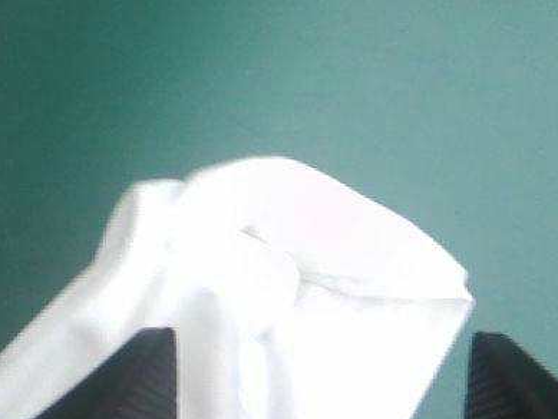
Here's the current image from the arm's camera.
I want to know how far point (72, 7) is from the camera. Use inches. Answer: 9.1 inches.
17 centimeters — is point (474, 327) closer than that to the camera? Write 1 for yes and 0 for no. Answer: 0
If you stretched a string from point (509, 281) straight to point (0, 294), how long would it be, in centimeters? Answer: It comes to 16.1 centimeters.
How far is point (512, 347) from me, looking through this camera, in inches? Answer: Approximately 4.4 inches.
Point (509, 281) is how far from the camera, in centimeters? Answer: Point (509, 281) sits about 22.8 centimeters away.
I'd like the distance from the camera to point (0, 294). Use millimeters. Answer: Somewhere near 226 millimeters.
